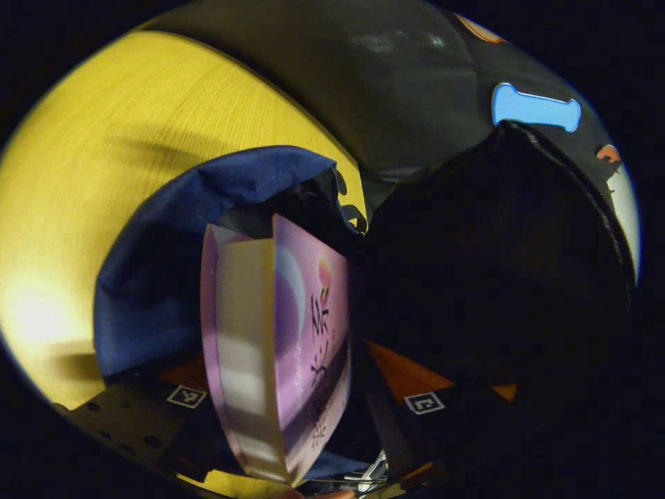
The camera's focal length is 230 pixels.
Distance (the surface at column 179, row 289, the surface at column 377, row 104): 384 mm
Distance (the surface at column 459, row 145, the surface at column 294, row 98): 340 mm
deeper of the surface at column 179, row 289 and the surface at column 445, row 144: The surface at column 445, row 144
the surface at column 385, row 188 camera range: 592 mm
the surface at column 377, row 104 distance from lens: 287 mm
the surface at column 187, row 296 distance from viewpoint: 88 mm
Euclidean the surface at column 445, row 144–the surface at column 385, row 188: 244 mm
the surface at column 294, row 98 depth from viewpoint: 293 mm
